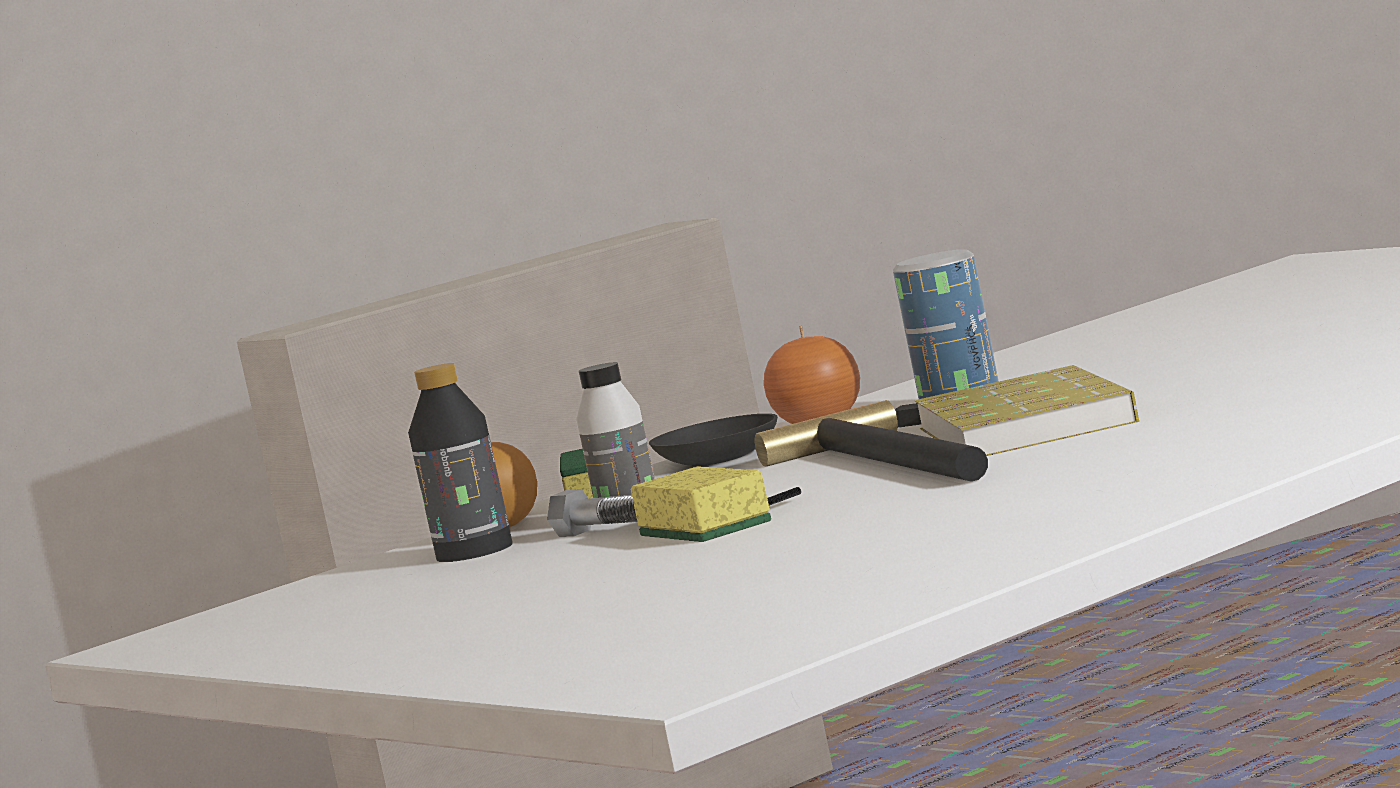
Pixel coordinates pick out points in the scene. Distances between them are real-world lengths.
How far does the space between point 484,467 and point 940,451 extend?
1.117ft

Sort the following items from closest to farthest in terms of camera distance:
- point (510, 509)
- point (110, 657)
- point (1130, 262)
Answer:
point (110, 657), point (510, 509), point (1130, 262)

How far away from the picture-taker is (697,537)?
2.26m

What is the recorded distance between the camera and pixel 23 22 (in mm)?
5016

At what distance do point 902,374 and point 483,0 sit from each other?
93.8 centimetres

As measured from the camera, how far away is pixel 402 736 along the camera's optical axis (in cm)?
196.6

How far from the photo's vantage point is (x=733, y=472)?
2.30 metres

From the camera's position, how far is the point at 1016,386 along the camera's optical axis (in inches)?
98.92

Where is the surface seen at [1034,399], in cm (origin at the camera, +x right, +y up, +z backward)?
(24.9, -0.4, -243.1)

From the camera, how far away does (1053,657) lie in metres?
5.19

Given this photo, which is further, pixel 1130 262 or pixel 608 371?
pixel 1130 262

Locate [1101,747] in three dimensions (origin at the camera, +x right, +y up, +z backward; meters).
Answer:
(0.565, -0.497, -4.596)

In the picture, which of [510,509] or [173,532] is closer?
[510,509]

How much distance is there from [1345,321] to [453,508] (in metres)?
0.77

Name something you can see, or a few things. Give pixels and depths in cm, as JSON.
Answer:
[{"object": "bottle", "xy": [611, 433], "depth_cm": 240.8}]

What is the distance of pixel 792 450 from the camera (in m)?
2.52

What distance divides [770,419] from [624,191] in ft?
8.86

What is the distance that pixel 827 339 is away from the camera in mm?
2671
